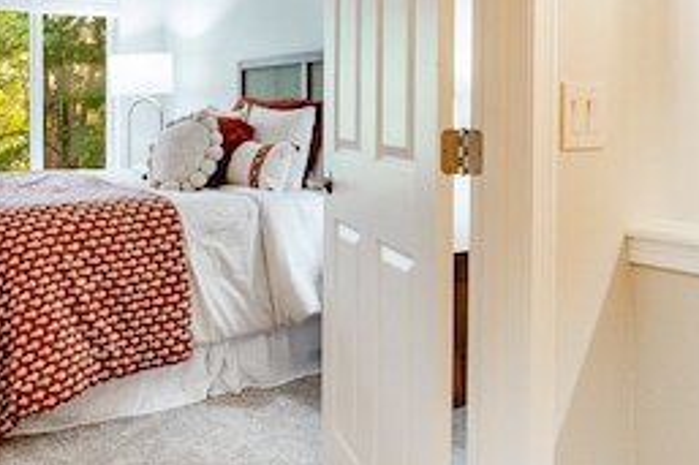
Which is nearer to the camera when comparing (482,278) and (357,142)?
(482,278)

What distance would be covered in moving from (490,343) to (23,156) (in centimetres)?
429

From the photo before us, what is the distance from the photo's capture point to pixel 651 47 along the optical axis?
1487mm

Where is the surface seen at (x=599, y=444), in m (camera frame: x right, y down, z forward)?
(0.44, 0.38, 1.53)

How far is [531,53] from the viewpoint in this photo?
4.19 ft

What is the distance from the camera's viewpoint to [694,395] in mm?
1504

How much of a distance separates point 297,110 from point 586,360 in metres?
2.18

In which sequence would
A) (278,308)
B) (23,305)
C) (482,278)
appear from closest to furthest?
(482,278), (23,305), (278,308)

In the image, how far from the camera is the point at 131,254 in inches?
98.3

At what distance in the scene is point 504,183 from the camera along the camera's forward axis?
1341 mm

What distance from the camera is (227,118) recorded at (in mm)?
3422

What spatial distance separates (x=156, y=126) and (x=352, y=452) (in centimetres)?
392

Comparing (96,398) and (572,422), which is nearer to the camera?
(572,422)

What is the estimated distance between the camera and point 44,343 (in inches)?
88.6

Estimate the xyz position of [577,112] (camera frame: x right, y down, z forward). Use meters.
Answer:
(0.39, -0.22, 1.37)

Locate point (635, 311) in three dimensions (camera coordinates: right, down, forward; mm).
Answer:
(525, 137, 1550)

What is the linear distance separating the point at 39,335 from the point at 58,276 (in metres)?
0.20

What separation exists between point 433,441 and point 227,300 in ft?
4.61

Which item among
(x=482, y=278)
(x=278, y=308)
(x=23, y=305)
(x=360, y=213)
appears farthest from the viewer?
(x=278, y=308)

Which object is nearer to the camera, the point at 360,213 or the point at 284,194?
the point at 360,213

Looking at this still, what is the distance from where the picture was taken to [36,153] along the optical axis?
4.77 metres

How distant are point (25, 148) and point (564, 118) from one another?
435 cm

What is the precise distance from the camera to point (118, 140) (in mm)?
5143
